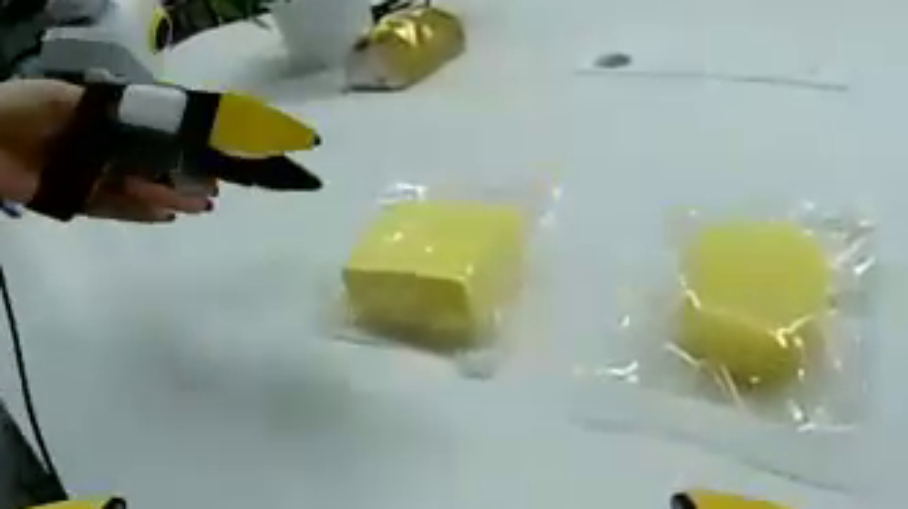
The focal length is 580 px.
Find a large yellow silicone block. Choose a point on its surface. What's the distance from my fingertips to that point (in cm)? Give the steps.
Where the fingertips would meet: at (446, 488), depth ≈ 12.8 cm
Large yellow silicone block: at (433, 272), depth ≈ 29.5 cm
Forward = object depth - fingertip depth = 29.5 - 12.8 = 16.7 cm
Right of the fingertips ≈ 0.7 cm
Down from the fingertips ≈ -4.5 cm
Total distance = √(forward² + right² + down²) = √(16.7² + 0.7² + (-4.5)²) = 17.3 cm
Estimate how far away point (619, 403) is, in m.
0.243
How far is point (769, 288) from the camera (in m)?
0.213
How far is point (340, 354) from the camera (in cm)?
33.1
